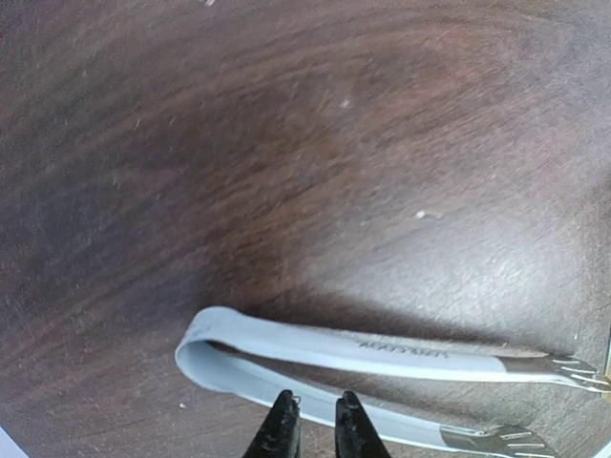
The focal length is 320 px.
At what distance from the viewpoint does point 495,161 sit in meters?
0.116

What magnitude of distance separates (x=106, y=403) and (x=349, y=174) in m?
0.151

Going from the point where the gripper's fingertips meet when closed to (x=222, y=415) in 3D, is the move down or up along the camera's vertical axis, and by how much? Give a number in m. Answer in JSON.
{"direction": "down", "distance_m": 0.027}

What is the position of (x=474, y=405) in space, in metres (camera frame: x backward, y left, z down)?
(-0.150, -0.091, 0.094)

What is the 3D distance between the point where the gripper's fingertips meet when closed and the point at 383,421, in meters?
0.062

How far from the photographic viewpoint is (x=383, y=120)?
106 mm

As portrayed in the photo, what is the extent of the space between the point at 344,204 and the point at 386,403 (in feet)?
0.320

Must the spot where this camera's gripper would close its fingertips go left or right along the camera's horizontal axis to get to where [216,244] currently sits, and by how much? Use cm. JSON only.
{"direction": "left", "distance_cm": 3.5}

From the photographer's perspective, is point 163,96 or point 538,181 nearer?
point 163,96

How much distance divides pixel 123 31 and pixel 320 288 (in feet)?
0.398

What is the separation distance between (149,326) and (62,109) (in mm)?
91

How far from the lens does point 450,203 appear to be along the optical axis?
0.117m

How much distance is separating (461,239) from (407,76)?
0.067 metres

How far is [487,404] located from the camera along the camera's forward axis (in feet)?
0.498

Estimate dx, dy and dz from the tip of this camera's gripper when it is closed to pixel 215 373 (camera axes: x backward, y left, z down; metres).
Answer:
(-0.020, 0.039, -0.001)

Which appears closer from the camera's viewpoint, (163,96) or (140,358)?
(163,96)

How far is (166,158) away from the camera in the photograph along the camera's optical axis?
0.324 ft

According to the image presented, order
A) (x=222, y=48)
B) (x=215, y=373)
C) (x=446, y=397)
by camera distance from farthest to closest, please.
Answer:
(x=446, y=397)
(x=215, y=373)
(x=222, y=48)

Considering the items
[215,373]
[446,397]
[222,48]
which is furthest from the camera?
[446,397]

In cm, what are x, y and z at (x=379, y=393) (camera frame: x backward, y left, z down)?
(-13.5, -3.0, 7.2)

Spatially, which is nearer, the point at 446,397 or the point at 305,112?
the point at 305,112

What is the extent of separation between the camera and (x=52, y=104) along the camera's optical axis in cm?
8.6

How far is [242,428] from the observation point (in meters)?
0.130

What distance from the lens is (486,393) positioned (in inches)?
5.86

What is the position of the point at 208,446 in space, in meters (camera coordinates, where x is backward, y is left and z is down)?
(-0.131, 0.052, 0.103)

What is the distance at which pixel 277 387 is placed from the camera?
120 mm
